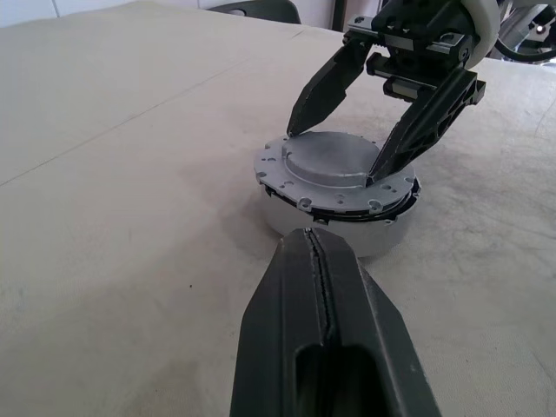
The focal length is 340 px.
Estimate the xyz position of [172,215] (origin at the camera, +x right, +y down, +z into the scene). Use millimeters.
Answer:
(-66, 3, 214)

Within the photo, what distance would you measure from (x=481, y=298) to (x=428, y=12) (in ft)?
0.495

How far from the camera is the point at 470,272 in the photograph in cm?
18.8

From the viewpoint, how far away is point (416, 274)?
18.4 cm

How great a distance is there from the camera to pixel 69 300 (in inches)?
6.45

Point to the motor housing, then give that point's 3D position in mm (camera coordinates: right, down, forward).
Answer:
(373, 240), at (51, 16, 182)

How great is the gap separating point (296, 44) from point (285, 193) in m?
0.436

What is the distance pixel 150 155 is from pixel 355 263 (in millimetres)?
231

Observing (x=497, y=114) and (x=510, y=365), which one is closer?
(x=510, y=365)

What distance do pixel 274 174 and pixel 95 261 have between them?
4.27 inches

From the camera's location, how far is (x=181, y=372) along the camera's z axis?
0.141m

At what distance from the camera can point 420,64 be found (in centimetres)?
19.1

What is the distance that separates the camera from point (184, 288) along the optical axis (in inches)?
6.82

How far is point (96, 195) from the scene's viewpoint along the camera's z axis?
0.226 metres

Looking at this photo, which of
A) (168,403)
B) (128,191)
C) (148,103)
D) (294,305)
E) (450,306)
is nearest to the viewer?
(294,305)

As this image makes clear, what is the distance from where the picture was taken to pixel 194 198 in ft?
0.748

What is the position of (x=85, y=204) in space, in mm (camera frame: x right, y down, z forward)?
(-123, -3, 218)

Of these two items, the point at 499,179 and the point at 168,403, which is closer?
the point at 168,403
